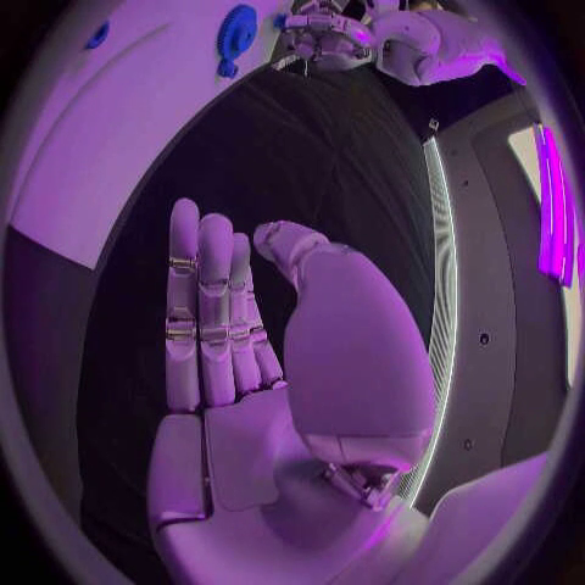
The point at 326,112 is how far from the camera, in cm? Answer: about 72.1 centimetres
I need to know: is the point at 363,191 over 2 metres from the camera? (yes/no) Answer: no
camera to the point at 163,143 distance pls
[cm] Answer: about 12.3 centimetres
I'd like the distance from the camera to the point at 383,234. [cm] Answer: about 88.8 centimetres
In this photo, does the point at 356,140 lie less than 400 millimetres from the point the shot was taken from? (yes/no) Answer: no
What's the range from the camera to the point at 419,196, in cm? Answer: about 118.0 centimetres
